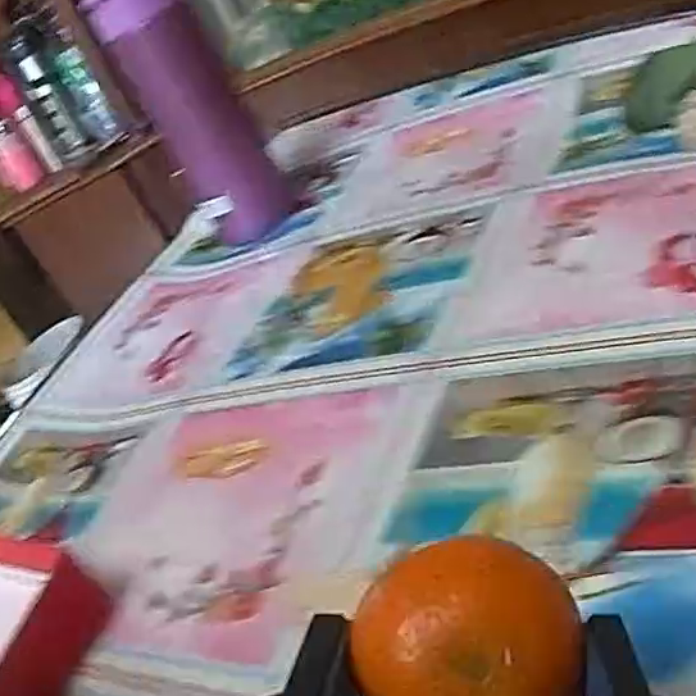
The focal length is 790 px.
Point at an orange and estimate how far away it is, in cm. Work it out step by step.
Pixel: (465, 641)
Endpoints: (350, 651), (582, 651)
Apparent size = 582 − 350 = 232 px
Actual size ≈ 3.4 cm
Distance = focal length × actual size ÷ apparent size = 790 × 3.4 ÷ 232 = 11.6 cm
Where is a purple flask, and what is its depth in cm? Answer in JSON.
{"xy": [137, 10], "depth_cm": 41.6}
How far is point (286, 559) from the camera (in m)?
0.259
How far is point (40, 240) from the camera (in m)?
1.594
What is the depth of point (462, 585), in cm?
11.2
